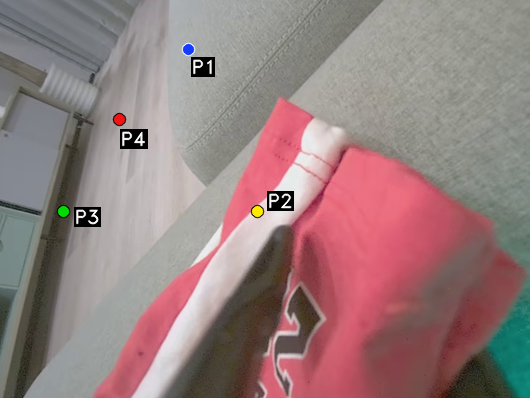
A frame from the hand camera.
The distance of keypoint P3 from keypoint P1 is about 2.54 meters.
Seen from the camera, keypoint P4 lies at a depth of 2.24 meters.
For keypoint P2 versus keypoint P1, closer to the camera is keypoint P2.
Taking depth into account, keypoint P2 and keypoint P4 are 2.33 meters apart.
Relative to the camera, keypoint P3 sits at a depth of 2.61 meters.
